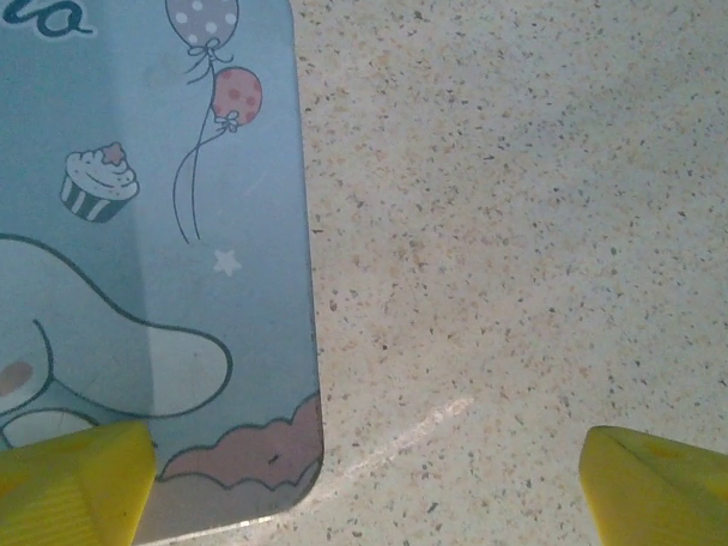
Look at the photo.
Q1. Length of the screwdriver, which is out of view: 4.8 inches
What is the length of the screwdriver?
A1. 4.8 inches

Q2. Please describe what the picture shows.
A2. Two yellow gripper fingers are seen above a pale speckled surface, on which lies a flat, rounded-corner blue object decorated with a white cartoon character, balloons and a cupcake.

Q3. Compared with the spot at (108,58), is the spot at (507,396) closer to the camera?
A3. Nope.

Q4. Is the spot at (431,260) farther from the camera than the spot at (131,229), or is it the other way around?
A4. spot at (431,260)

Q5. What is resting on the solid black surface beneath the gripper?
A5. The surface is not black; it is speckled beige.

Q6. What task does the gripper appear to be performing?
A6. Possibly approaching a flat illustrated object; unclear.

